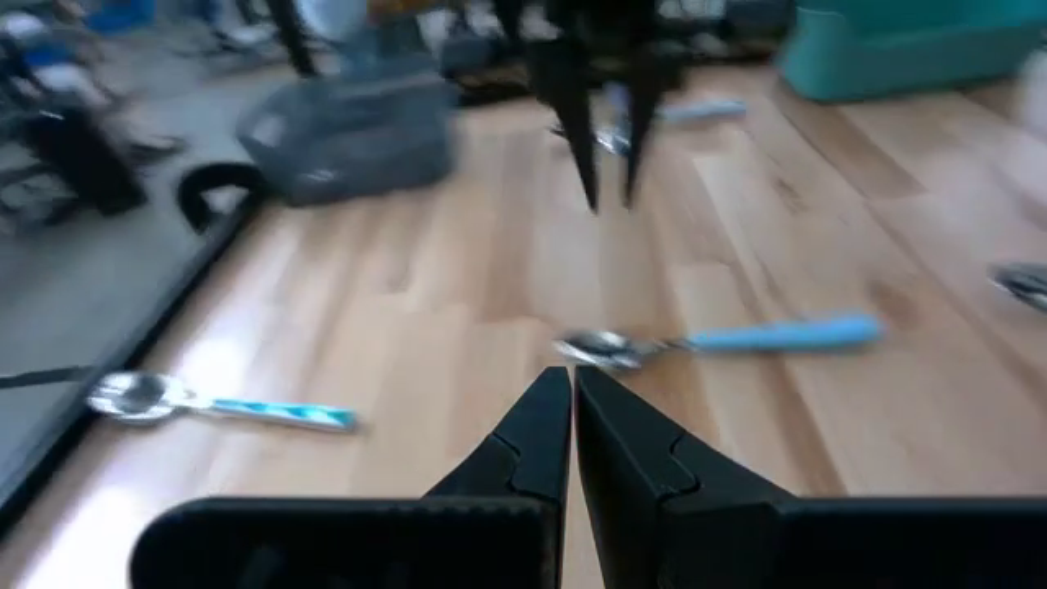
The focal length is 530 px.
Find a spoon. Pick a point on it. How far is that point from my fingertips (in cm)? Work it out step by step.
Where the fingertips would meet: at (576, 391), depth ~ 11.0 cm
Spoon: at (597, 349), depth ~ 29.6 cm
Ahead = object depth - fingertip depth = 29.6 - 11.0 = 18.6 cm
Right of the fingertips ~ 2.9 cm
Down from the fingertips ~ 0.9 cm
Straight-line distance = sqrt(ahead**2 + right**2 + down**2) = sqrt(18.6**2 + 2.9**2 + 0.9**2) = 18.8 cm
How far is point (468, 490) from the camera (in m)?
0.059
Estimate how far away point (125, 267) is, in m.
2.507
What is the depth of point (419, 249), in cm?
41.7
